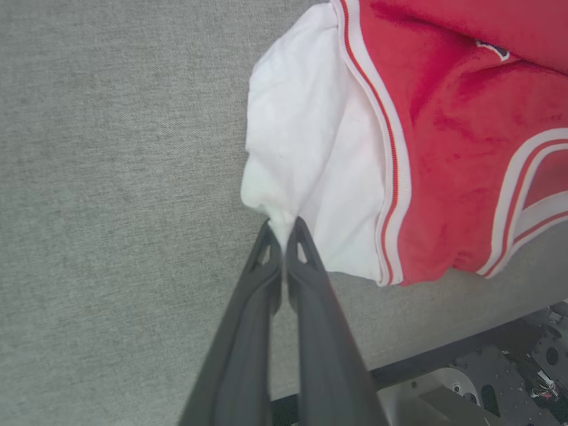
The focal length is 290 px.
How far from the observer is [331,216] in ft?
0.512

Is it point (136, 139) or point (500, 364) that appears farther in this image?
point (500, 364)

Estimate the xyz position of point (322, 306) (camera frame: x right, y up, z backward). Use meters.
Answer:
(0.009, -0.022, -0.068)

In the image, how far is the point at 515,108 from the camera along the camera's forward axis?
17.5 cm

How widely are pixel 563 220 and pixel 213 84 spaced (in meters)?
0.257

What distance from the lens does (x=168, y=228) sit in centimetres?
15.0

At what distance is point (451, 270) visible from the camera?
18.2 cm

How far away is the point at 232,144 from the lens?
0.157 metres

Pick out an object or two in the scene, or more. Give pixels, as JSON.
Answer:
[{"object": "white sleeve", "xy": [306, 147]}]

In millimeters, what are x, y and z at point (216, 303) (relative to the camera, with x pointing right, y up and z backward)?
(-35, -47, -155)

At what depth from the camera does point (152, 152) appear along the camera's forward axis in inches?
5.92

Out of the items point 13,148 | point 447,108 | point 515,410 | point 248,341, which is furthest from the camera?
point 515,410

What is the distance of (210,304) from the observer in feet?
0.506

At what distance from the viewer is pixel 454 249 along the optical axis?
0.559 ft

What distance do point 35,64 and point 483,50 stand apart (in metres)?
0.254

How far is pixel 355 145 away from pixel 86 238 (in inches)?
5.75

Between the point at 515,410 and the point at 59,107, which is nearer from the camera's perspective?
the point at 59,107

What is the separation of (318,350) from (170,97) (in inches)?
5.69
